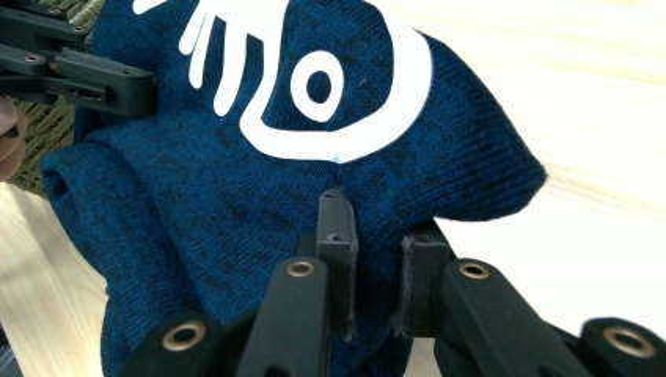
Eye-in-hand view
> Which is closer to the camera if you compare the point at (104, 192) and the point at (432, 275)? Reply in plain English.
Of the point at (432, 275) and the point at (104, 192), the one nearer the lens is the point at (432, 275).
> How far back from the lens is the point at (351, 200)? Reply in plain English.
The range from the camera to the point at (351, 200) is 3.7in.
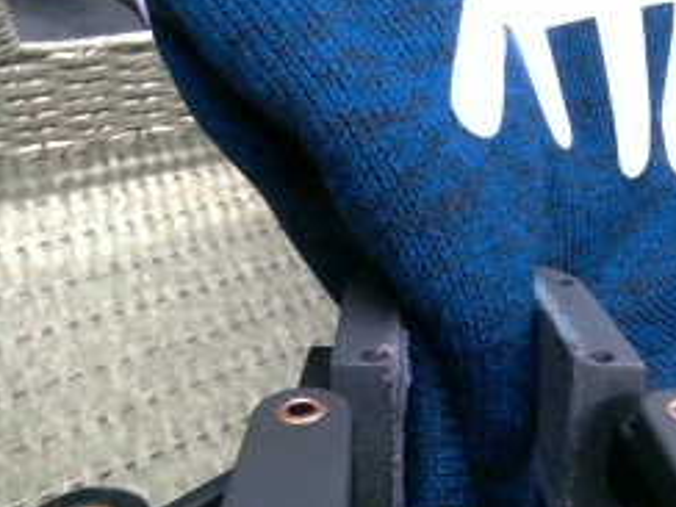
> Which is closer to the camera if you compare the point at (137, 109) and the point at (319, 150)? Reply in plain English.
Of the point at (319, 150) and the point at (137, 109), the one nearer the lens is the point at (319, 150).
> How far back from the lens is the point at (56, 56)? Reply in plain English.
The range from the camera to the point at (56, 56) is 12.7in.
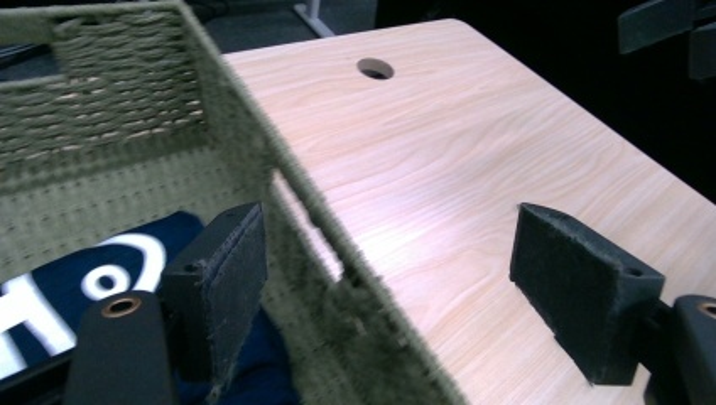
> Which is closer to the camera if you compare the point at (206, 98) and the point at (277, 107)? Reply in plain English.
Of the point at (277, 107) and the point at (206, 98), the one nearer the lens is the point at (206, 98).
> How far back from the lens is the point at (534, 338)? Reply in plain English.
The range from the camera to the point at (534, 338) is 11.2in.
